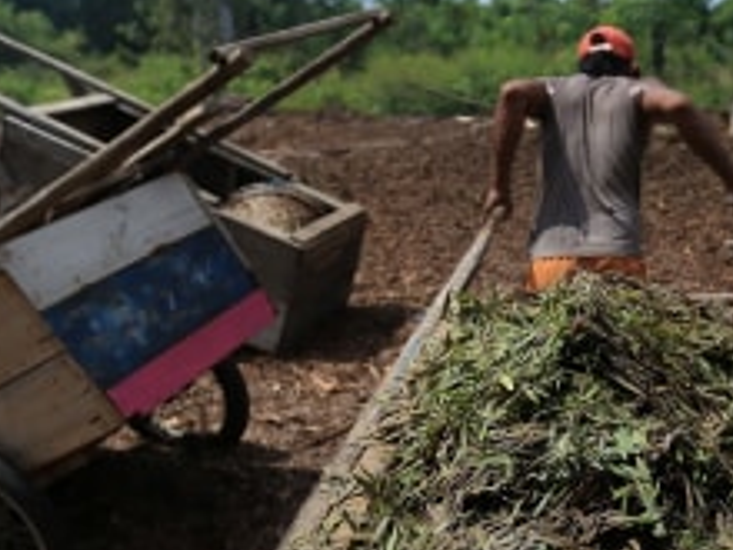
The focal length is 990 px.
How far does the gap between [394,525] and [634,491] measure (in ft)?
1.71

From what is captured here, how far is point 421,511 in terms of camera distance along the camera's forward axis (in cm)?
218

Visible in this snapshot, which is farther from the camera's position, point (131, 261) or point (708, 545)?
point (131, 261)

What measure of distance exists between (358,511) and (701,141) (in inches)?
122

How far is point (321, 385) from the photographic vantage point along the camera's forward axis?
677 cm

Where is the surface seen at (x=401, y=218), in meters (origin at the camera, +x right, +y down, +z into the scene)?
(0.44, -0.60, 11.12)

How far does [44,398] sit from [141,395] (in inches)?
14.2

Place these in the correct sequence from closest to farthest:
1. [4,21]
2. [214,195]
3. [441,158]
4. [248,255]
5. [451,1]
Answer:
[248,255]
[214,195]
[441,158]
[451,1]
[4,21]

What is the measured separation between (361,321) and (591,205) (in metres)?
3.57

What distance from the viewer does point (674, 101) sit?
4.58 m

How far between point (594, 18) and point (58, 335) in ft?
102

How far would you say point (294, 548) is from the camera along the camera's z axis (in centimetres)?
213

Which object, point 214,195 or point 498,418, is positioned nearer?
point 498,418

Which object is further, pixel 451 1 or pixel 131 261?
pixel 451 1

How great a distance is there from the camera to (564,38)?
32117 mm

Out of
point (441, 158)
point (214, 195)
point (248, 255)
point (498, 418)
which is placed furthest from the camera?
point (441, 158)

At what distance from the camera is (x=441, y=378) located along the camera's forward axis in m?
2.78

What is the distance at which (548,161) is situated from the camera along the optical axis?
483cm

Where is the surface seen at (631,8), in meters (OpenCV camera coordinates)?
(7.63, -7.70, 28.58)

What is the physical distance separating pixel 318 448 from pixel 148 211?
1708 mm

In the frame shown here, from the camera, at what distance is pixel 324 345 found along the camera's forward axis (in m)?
7.53

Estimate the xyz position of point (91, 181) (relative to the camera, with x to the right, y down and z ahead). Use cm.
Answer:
(-104, -35, 452)

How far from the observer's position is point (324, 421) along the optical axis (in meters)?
6.15
